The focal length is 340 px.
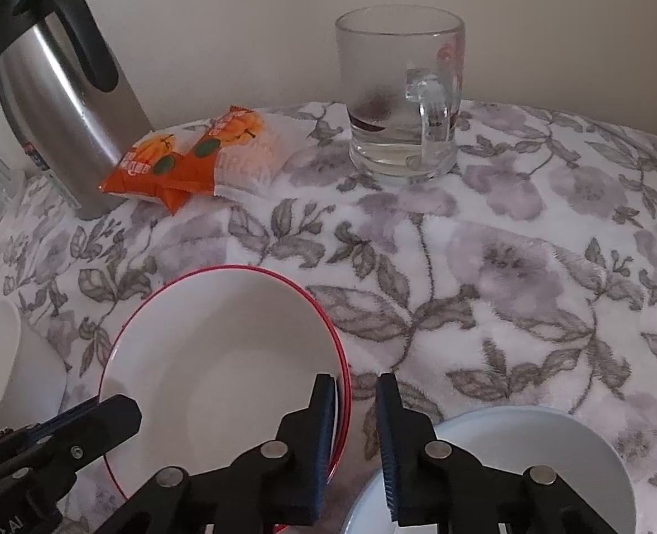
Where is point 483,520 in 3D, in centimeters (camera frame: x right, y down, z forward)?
(2.9, 4.9, 4.8)

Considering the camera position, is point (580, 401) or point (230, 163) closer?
point (580, 401)

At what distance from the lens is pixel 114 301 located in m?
0.226

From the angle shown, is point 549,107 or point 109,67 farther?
point 549,107

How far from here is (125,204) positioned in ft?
0.958

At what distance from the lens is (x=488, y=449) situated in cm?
10.4

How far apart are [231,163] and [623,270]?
0.282 meters

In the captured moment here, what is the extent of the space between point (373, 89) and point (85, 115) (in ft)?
0.808

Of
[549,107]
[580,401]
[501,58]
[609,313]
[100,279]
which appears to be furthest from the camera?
[549,107]

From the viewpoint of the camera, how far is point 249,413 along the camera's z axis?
158 millimetres

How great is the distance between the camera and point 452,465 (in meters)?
0.067

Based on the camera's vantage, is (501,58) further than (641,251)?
Yes

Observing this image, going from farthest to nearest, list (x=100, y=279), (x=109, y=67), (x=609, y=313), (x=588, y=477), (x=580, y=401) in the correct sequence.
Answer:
(x=100, y=279) > (x=109, y=67) > (x=609, y=313) > (x=580, y=401) > (x=588, y=477)

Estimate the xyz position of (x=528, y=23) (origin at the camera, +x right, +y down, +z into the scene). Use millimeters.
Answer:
(186, -245, 228)

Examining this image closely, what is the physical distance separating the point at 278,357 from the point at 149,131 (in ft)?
0.931

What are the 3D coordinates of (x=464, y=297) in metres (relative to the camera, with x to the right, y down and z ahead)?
(0.075, 0.016, 0.178)

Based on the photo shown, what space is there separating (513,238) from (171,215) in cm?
25.7

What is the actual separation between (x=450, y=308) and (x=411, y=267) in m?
0.034

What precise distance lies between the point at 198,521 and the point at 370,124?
227mm

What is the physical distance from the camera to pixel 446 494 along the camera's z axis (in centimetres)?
6.0

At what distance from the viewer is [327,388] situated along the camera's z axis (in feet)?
0.345

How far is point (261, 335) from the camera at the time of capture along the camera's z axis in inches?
6.53

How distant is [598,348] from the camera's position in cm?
14.4
